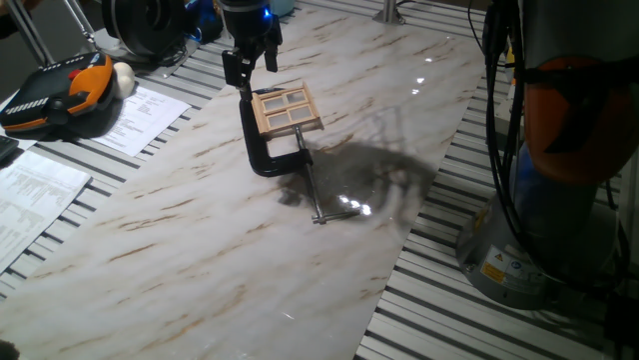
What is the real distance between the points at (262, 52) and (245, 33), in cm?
7.2
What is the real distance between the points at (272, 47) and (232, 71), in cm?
10.2
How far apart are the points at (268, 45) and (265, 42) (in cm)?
1.7
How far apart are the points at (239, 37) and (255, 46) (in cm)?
3.5
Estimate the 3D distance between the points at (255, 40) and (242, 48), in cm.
3.2
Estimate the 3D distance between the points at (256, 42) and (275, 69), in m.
0.101
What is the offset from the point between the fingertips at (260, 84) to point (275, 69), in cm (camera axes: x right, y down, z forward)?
2.6, -3.2, 1.9
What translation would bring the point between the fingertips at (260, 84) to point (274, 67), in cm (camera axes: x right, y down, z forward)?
2.4, -3.5, 1.6
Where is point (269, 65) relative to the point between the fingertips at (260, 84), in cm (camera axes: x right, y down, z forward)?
1.4, -3.9, 1.8
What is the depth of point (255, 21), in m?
0.711
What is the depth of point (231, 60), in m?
0.730
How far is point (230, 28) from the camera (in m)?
0.729
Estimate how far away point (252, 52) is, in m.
0.760
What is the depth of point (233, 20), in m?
0.712
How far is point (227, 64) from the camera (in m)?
0.738
